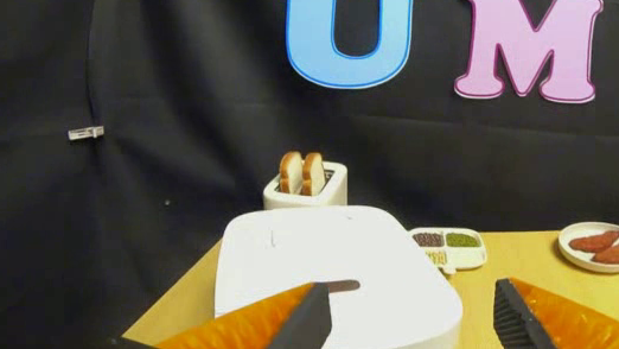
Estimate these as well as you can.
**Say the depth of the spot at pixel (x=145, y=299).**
about 966mm

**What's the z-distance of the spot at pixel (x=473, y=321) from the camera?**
about 511mm

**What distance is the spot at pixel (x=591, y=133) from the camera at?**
about 715mm

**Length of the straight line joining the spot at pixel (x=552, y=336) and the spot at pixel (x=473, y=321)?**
about 499mm

